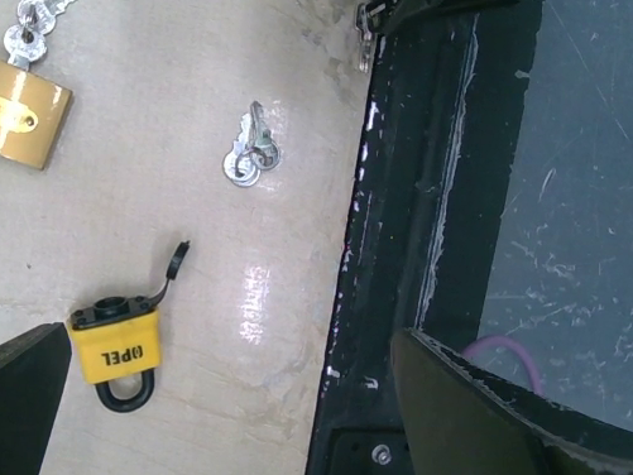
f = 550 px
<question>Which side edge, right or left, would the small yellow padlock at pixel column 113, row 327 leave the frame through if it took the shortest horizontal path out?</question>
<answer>Left.</answer>
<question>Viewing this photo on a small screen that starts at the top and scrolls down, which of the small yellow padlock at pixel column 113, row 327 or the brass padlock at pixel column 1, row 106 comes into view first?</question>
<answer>The brass padlock.</answer>
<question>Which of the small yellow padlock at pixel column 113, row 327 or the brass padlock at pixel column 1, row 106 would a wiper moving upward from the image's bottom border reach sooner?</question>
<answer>The small yellow padlock.</answer>
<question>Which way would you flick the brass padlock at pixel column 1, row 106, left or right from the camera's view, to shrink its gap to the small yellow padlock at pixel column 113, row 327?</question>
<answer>Right.</answer>
